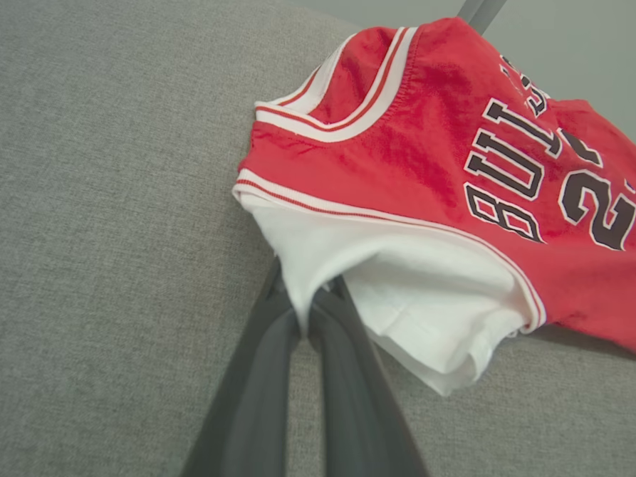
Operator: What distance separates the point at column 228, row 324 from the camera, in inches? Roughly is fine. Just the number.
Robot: 6
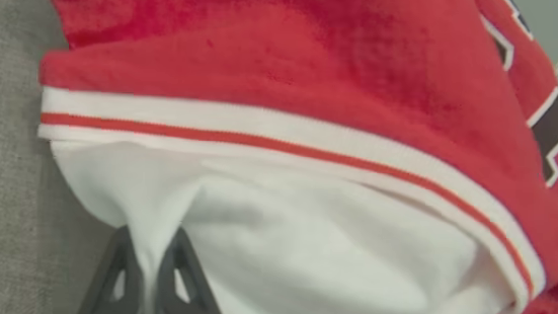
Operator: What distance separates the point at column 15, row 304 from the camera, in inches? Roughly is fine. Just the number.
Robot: 4
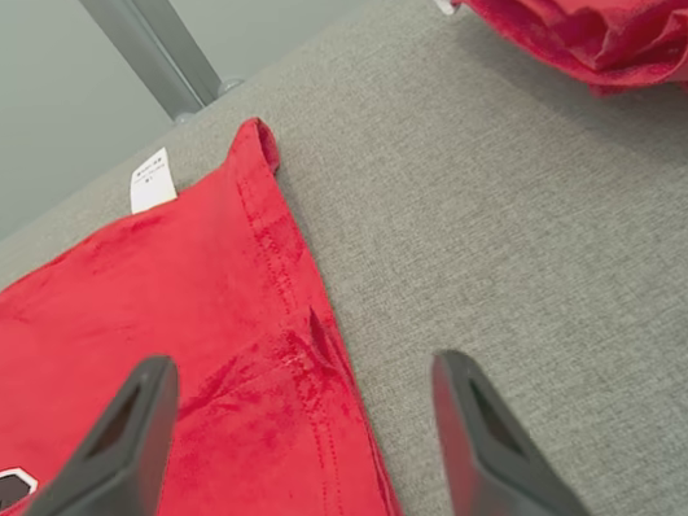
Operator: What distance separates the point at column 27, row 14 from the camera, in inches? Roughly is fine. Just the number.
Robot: 24
